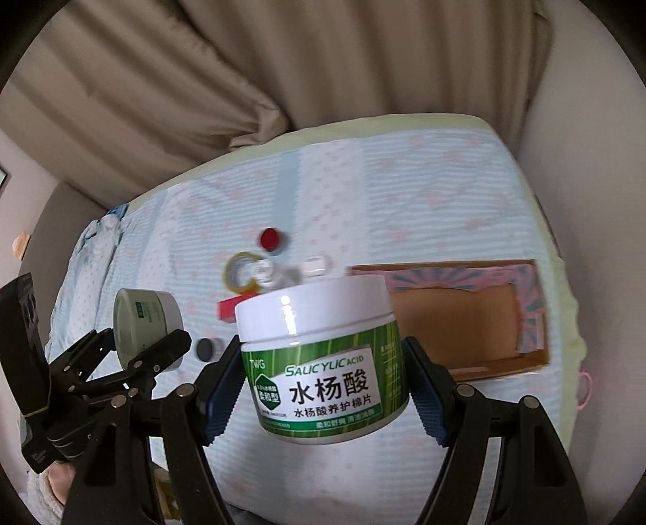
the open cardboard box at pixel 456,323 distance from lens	38 centimeters.
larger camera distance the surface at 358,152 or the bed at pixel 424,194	The surface at 358,152.
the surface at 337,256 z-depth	50 centimeters.
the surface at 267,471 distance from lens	36 centimeters.
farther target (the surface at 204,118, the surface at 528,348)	The surface at 204,118.
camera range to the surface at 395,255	46 centimeters.
